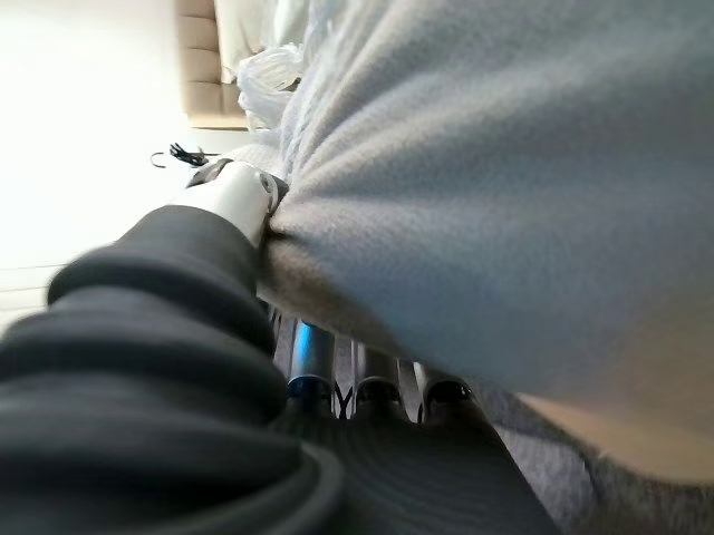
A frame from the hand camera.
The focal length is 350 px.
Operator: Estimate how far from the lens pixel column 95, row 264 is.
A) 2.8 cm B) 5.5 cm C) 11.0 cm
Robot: B
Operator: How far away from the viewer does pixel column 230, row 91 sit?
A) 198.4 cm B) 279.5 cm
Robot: A
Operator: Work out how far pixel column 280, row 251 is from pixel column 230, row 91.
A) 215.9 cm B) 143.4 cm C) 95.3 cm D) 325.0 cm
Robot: A
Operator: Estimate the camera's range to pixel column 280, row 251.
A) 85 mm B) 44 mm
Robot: A
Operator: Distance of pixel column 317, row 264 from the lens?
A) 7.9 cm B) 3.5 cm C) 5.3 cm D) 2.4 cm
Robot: A
